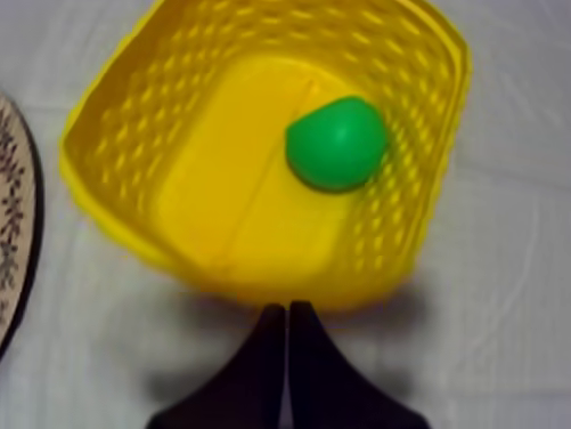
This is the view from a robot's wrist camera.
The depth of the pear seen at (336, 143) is 0.262 meters.
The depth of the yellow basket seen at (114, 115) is 0.231 meters.
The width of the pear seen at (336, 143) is 0.066 meters.
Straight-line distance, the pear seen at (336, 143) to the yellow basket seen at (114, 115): 0.132 meters.
